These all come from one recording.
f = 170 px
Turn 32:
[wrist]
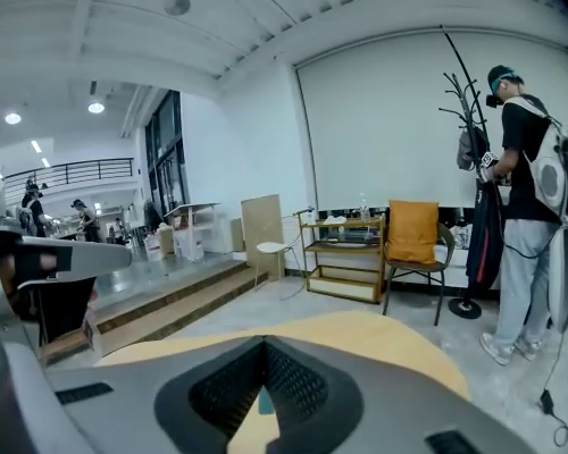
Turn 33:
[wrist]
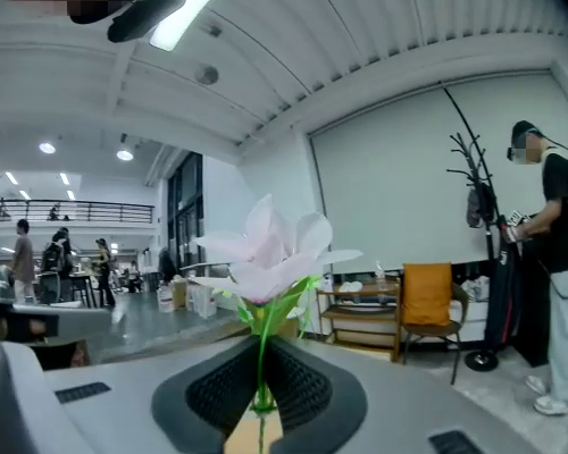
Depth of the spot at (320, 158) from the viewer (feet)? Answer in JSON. {"estimate_ft": 6.9}
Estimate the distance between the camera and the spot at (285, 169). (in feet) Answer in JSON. {"estimate_ft": 7.2}
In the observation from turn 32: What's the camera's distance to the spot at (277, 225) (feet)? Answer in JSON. {"estimate_ft": 6.6}
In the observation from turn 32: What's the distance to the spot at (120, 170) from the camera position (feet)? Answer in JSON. {"estimate_ft": 15.0}
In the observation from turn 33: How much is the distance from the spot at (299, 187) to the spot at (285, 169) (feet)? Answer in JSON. {"estimate_ft": 1.1}
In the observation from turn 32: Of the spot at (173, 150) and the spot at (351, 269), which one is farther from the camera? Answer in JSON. {"estimate": "spot at (173, 150)"}
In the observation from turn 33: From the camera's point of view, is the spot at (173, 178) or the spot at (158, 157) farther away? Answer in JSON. {"estimate": "spot at (173, 178)"}
